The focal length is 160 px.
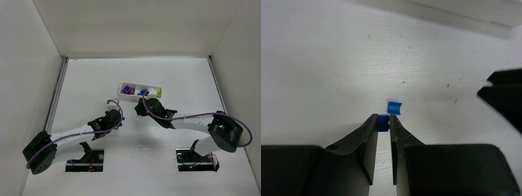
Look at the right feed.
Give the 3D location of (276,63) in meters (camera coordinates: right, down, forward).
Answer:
(-0.127, -0.040, 0.173)

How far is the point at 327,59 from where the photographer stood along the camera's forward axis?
0.188 m

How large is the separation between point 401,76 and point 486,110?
0.154 m

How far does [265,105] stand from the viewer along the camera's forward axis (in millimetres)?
169

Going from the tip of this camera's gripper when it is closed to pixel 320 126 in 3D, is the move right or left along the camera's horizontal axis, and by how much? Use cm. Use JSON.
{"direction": "left", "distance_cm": 7.7}

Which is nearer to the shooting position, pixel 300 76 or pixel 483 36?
pixel 300 76

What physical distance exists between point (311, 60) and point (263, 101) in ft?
0.219

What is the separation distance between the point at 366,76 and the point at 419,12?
12.0cm

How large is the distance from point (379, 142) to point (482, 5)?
0.228 meters

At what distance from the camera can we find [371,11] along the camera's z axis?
0.204m

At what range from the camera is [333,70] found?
0.190m

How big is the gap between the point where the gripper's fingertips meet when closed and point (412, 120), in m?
0.077

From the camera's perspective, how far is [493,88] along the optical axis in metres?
0.139

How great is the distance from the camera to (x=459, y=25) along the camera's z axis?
0.800 ft

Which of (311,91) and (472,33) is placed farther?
(472,33)

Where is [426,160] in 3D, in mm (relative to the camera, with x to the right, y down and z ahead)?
(7, 12, 32)

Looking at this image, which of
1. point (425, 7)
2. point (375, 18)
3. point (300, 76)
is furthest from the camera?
point (425, 7)

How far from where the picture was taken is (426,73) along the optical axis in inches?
8.90

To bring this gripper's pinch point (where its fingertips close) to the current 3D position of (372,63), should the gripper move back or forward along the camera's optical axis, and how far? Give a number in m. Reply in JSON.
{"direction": "forward", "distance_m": 0.054}

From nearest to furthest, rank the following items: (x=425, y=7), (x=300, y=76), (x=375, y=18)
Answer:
(x=300, y=76)
(x=375, y=18)
(x=425, y=7)

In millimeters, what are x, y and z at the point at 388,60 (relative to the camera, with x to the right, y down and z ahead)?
(-5, -52, 210)

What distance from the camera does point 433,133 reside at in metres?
0.227

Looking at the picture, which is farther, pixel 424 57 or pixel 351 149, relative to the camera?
pixel 424 57

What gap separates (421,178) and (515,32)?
352 millimetres

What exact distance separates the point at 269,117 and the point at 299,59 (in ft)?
0.235

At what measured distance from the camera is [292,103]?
17.6 centimetres

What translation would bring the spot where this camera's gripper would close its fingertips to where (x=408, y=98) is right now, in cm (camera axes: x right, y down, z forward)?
(2.7, -1.9, 6.7)
